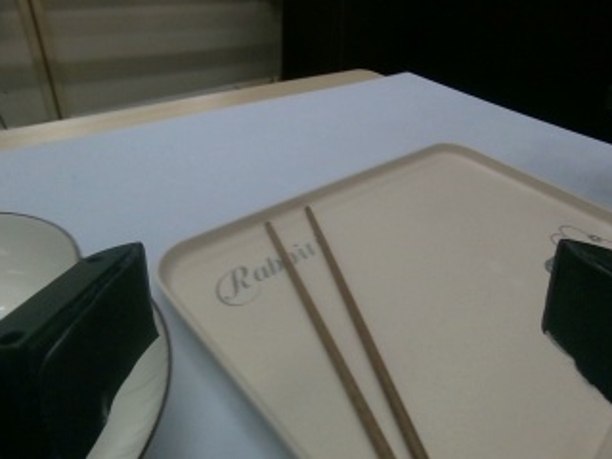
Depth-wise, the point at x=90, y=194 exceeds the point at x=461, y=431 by 136mm.
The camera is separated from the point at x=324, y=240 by 325mm.
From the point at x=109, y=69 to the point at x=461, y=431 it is 1608mm.
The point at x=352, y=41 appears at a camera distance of 1354mm.
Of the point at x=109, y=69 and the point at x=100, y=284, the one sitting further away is the point at x=109, y=69.
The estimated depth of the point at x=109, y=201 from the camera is 342mm.
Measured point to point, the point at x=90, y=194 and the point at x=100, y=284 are 311mm apart.
